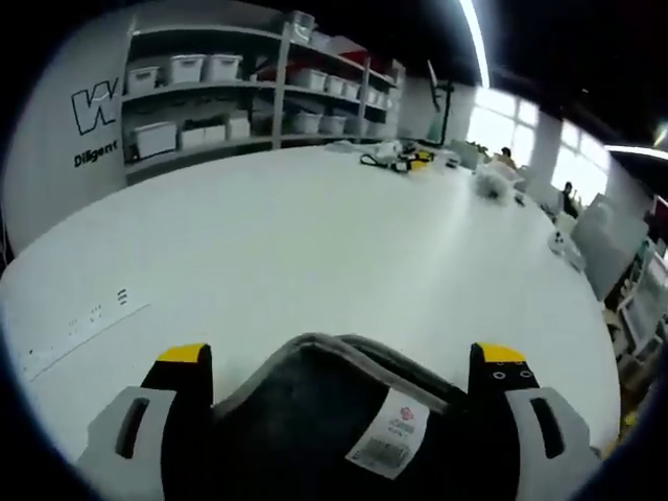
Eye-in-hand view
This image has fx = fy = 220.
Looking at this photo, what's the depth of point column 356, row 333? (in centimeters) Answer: I'd say 16.8 cm.
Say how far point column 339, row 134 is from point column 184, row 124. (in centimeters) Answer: Roughly 230.2 cm in a straight line.
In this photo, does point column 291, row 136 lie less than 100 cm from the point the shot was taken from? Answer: No
